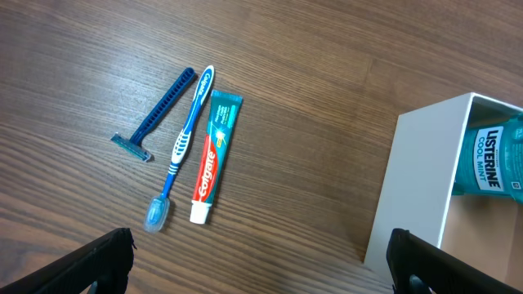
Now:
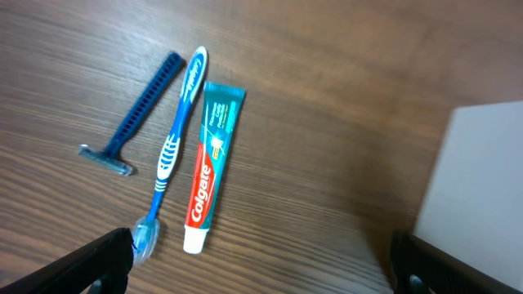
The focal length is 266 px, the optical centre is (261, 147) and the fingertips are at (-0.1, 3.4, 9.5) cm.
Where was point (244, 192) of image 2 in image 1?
[240, 177]
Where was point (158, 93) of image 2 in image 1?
[175, 97]
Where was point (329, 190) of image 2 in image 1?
[308, 177]
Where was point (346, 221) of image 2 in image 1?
[322, 203]
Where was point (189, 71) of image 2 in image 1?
[200, 82]
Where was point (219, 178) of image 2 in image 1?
[221, 164]
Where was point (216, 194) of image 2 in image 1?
[217, 178]
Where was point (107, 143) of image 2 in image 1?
[131, 135]
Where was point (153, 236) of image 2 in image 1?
[164, 212]
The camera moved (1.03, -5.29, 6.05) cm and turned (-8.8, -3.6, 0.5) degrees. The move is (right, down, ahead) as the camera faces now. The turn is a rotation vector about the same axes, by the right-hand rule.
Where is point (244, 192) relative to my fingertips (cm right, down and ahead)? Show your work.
Match in image 1: (240, 177)
Lens distortion: small
Without the rotation = (240, 177) rotated by (8.8, 3.6, -0.5) degrees = (257, 136)
Parallax in y = 136 − 192 = -56 px
Pixels from centre = 136 − 147 = -11 px
Depth = (focal length × move down − pixels from centre × move ahead) ÷ parallax = (266 × (-5.29) − (-11) × 6.05) ÷ (-56) = (-1407.14 − (-66.55)) ÷ (-56) = -1340.59 ÷ (-56) = 23.9 cm
Right of the camera = (x − centre x) × depth ÷ focal length = (244 − 261) × 23.9 ÷ 266 = -1.5 cm
Down from the camera = (y − centre y) × depth ÷ focal length = (192 − 147) × 23.9 ÷ 266 = 4.0 cm
Offset = (right, down, depth) − fingertips = (-1.5, 4.0, 23.9) − (-0.1, 3.4, 9.5) = (-1.4, 0.6, 14.4) cm
Between the fingers? no
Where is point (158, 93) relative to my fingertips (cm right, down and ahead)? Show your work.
Match in image 1: (175, 97)
Lens distortion: small
Without the rotation = (175, 97) rotated by (8.8, 3.6, -0.5) degrees = (189, 55)
Parallax in y = 55 − 93 = -38 px
Pixels from centre = 55 − 147 = -92 px
Depth = (focal length × move down − pixels from centre × move ahead) ÷ parallax = (266 × (-5.29) − (-92) × 6.05) ÷ (-38) = (-1407.14 − (-556.6)) ÷ (-38) = -850.54 ÷ (-38) = 22.4 cm
Right of the camera = (x − centre x) × depth ÷ focal length = (158 − 261) × 22.4 ÷ 266 = -8.7 cm
Down from the camera = (y − centre y) × depth ÷ focal length = (93 − 147) × 22.4 ÷ 266 = -4.5 cm
Offset = (right, down, depth) − fingertips = (-8.7, -4.5, 22.4) − (-0.1, 3.4, 9.5) = (-8.6, -7.9, 12.9) cm
Between the fingers? no
